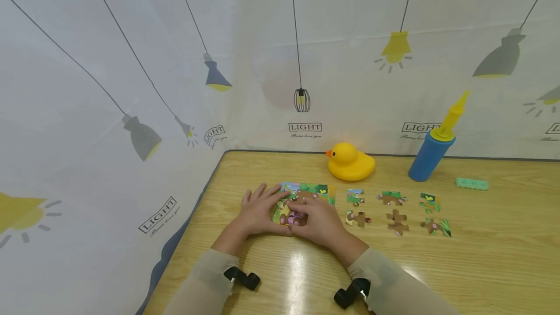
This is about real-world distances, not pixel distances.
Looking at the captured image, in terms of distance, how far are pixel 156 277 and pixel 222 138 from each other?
16.72 inches

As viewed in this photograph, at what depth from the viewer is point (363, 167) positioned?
0.573m

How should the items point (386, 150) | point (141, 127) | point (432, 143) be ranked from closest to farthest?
point (141, 127), point (432, 143), point (386, 150)

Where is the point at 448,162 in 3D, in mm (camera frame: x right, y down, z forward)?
(445, 13, 577)

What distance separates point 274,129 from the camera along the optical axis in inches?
25.29

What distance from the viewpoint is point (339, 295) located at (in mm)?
396

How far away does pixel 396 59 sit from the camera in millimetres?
437

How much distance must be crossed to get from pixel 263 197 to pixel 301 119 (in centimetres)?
25.3

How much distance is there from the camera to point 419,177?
0.552 metres

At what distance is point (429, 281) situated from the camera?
41.0 centimetres

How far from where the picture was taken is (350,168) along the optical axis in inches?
22.52

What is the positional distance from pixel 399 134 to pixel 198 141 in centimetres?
53.0

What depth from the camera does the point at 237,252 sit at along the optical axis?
461 mm

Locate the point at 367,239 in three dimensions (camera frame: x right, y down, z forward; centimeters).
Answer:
(19.1, 19.8, 47.7)

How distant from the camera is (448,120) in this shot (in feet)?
1.378

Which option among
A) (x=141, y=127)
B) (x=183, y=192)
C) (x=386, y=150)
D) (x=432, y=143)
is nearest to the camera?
(x=141, y=127)

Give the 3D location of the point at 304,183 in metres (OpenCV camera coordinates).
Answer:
(0.068, 0.080, 0.606)

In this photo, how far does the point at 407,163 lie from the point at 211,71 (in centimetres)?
58.2

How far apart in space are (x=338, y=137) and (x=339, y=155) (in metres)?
0.074

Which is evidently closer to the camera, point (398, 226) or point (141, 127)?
point (141, 127)

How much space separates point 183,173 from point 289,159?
12.17 inches

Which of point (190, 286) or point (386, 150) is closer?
point (190, 286)
